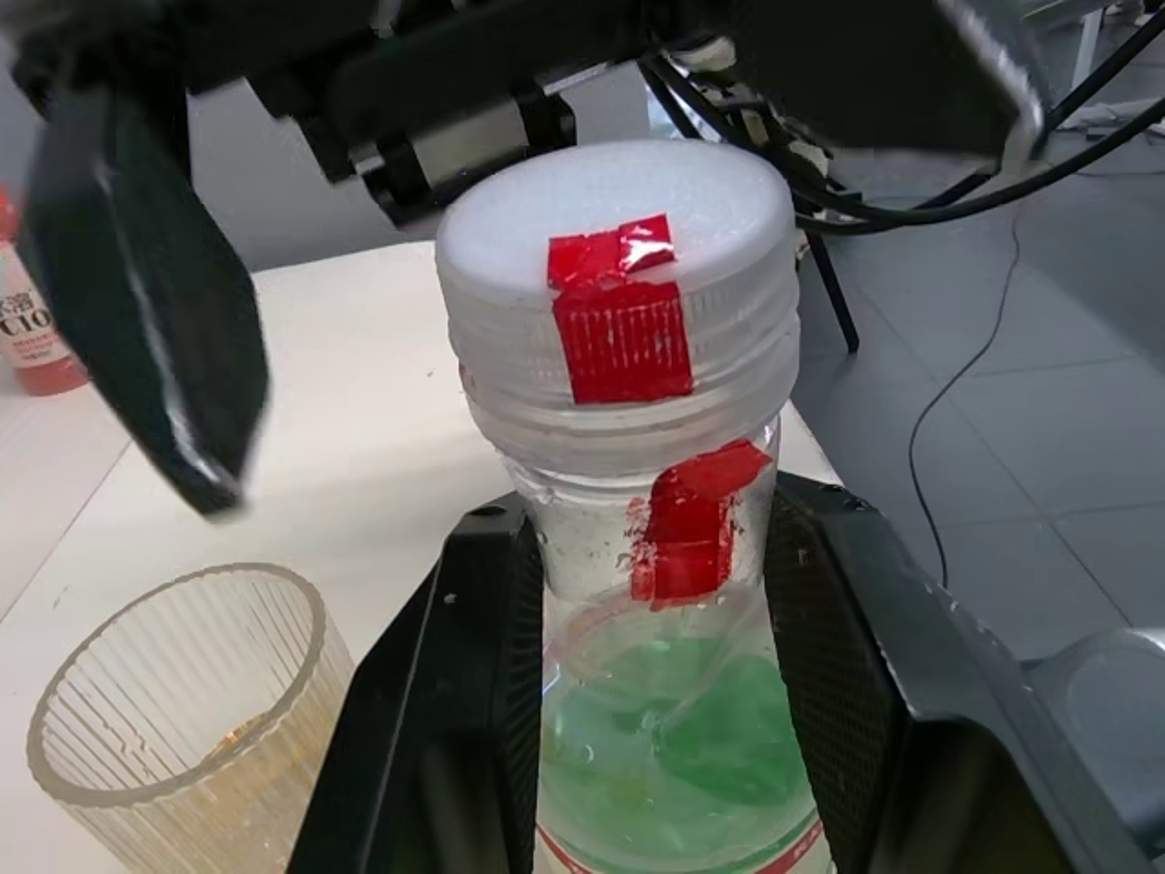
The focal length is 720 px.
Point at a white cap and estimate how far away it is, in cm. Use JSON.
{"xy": [725, 204], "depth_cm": 6.6}
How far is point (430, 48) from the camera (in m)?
0.101
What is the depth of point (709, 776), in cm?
9.7
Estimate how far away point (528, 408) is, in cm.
6.7
